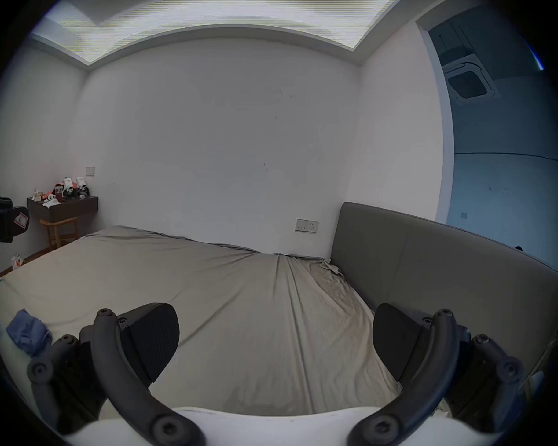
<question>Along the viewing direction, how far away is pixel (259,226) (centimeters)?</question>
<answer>130.6</answer>
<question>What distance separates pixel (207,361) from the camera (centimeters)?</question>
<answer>36.8</answer>
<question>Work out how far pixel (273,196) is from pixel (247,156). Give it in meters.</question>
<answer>0.353</answer>
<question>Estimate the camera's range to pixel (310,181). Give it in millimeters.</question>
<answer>1274</answer>
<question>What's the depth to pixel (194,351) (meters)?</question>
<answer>0.389</answer>
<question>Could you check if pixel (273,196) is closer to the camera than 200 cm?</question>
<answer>yes</answer>
